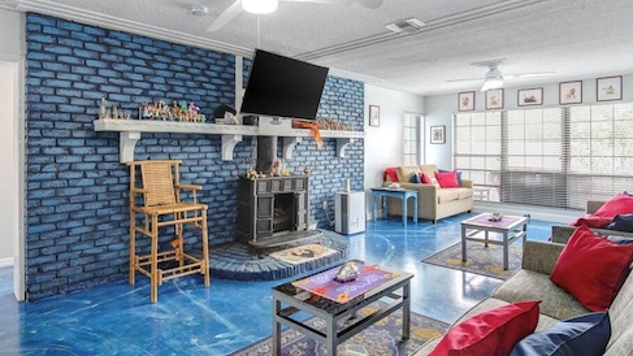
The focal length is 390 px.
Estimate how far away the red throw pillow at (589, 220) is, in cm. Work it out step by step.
Opposite edges: (575, 220), (611, 222)
Real size ≈ 29.7 cm
Apparent size = sqrt((611 - 575)^2 + (222 - 220)^2) = 36 px
Distance from the camera = focal length * real size / apparent size = 390 * 29.7 / 36 = 321.8 cm
